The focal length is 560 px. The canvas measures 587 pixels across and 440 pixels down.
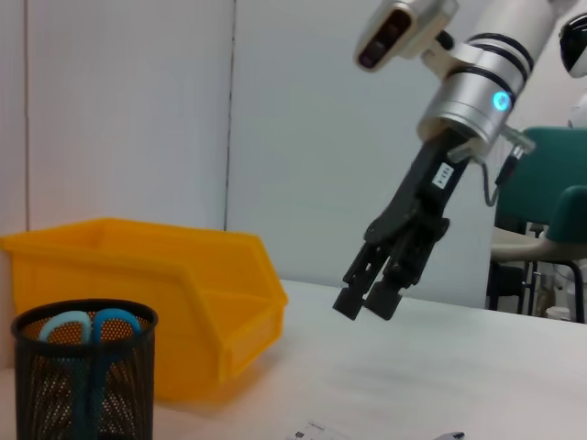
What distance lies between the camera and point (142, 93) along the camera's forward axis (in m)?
0.653

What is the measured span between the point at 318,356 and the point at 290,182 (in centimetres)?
35.1

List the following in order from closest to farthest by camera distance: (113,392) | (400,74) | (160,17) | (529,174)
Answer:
(113,392) → (160,17) → (400,74) → (529,174)

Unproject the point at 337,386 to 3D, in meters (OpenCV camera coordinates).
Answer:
(0.045, 0.148, 0.505)

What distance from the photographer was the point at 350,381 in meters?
0.515

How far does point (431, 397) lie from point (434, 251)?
1.116 ft

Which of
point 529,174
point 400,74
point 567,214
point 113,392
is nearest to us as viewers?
point 113,392

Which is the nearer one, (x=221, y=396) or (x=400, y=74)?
(x=221, y=396)

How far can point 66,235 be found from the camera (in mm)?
547

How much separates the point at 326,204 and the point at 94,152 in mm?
371

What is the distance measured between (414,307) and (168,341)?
0.414m

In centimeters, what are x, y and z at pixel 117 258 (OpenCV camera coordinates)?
(-13.4, 2.9, 44.4)

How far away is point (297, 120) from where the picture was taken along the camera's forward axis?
2.758ft

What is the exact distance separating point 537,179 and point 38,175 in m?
1.519

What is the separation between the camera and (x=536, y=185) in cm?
168.3

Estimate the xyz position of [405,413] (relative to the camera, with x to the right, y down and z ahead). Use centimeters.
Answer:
(9.7, 15.8, 46.1)

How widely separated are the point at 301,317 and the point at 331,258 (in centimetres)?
18.3

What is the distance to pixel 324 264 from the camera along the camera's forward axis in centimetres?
86.2

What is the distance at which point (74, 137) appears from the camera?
557mm

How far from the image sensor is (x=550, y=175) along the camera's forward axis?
5.391ft

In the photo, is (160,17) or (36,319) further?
(160,17)

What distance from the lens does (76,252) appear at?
457 millimetres

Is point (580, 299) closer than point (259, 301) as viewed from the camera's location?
No
